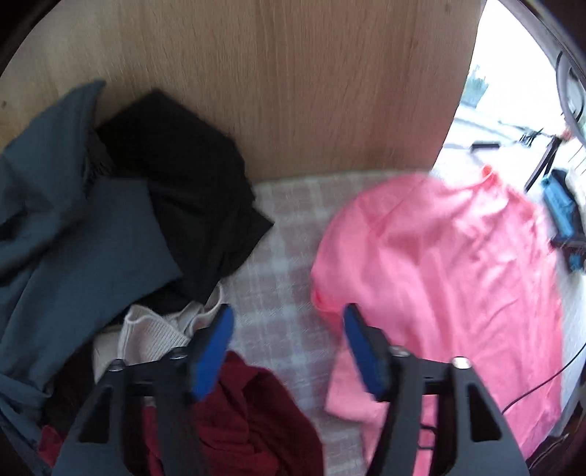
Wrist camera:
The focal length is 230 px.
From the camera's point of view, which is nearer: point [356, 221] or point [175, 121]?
Point [175, 121].
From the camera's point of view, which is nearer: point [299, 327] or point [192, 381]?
Point [192, 381].
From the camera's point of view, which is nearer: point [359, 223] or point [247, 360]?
Point [247, 360].
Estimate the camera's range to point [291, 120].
216 mm.
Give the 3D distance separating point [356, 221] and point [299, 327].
128 mm.
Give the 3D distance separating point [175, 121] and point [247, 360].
243 mm.
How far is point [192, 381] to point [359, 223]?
223 mm.
